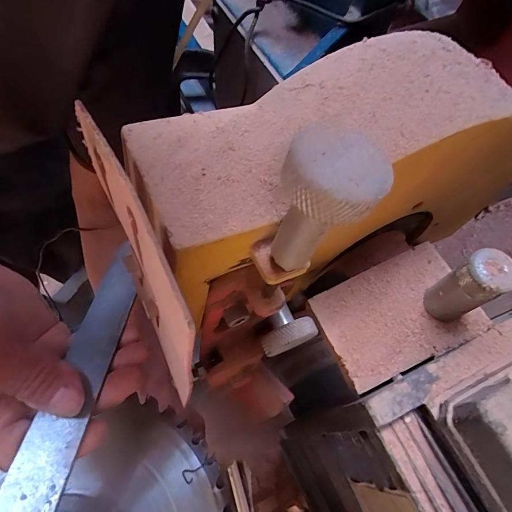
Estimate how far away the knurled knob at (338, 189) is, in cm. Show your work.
Edges: (308, 127), (308, 263)
Physical size: about 4.2 cm
Size in the image = 263 - 127 = 136 px
Focal length: about 350 px
Depth = focal length * physical size / size in the image = 350 * 4.2 / 136 = 10.8 cm
